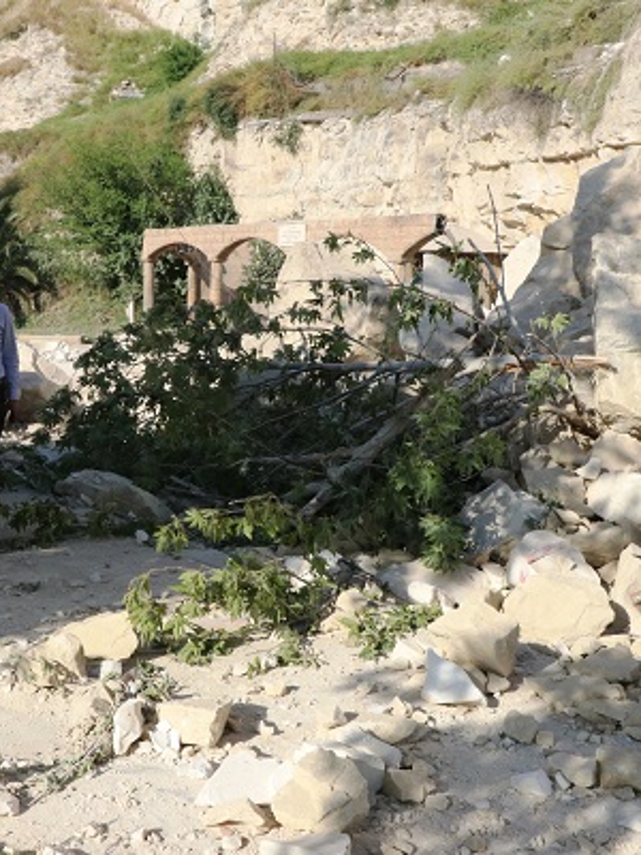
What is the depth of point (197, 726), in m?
3.744
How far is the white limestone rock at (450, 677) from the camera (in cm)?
398.6
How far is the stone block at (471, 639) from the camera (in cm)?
418.8
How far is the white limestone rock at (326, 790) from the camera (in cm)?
311.9
